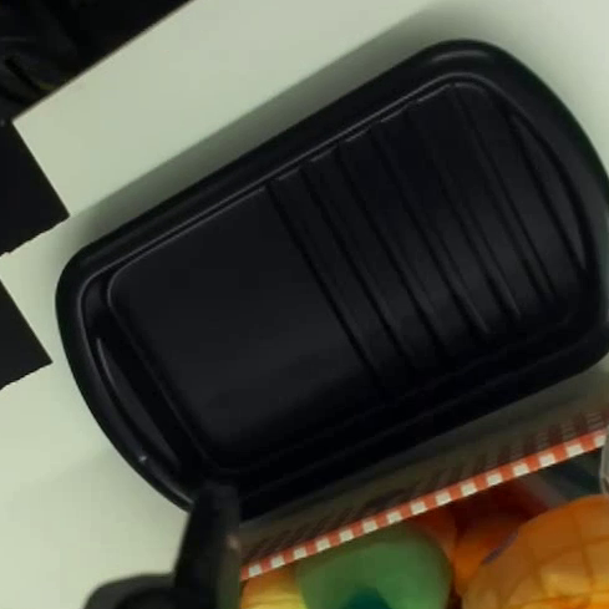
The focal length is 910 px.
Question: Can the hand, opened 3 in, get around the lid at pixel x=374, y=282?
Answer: nope

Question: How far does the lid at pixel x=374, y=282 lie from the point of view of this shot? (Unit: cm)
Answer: approx. 43.5 cm

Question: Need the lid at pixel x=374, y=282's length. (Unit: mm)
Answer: approx. 256 mm

